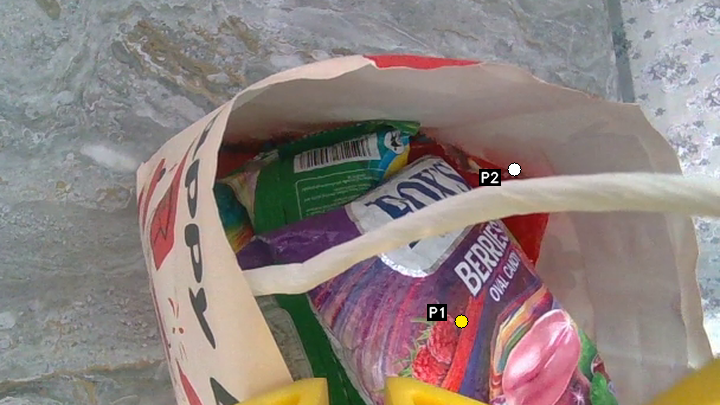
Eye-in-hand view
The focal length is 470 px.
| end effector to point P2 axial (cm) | 14.3 |
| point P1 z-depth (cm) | 13.6 |
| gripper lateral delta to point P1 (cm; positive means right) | 3.2 |
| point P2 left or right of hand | right |
